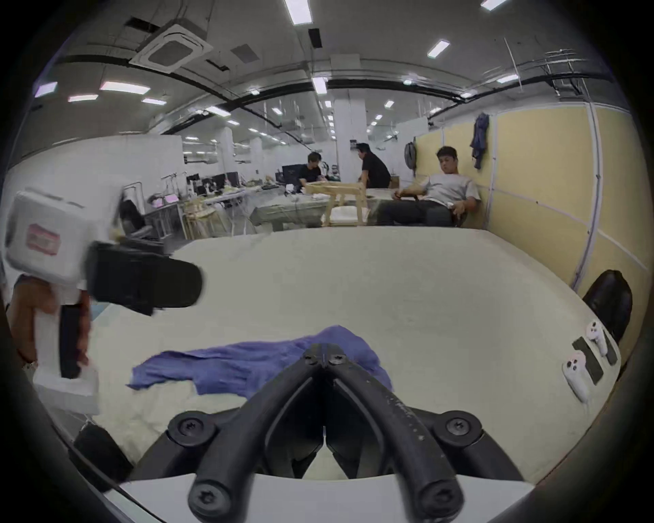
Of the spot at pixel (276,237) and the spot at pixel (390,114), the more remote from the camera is the spot at pixel (390,114).
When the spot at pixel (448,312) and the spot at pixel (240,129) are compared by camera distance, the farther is the spot at pixel (240,129).
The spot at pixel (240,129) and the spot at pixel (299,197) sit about 6.81m from each other.
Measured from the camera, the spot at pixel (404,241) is 0.84m away.
